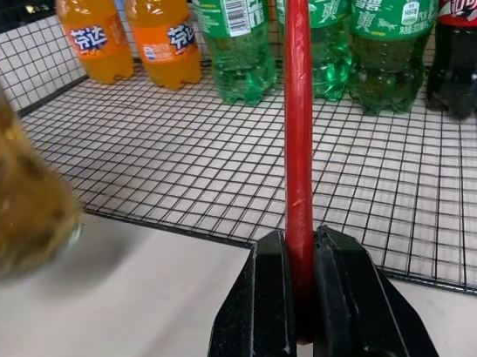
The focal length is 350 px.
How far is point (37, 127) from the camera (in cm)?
35.2
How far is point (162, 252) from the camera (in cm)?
20.4
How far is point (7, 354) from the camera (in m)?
0.17
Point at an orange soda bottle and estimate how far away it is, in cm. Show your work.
Position in the image: (160, 22)
Endpoints: (138, 48), (194, 34)
Apparent size = sqrt((194 - 138)^2 + (48 - 34)^2) = 58 px
True size: about 5.8 cm
Distance = focal length * true size / apparent size = 350 * 5.8 / 58 = 35.0 cm
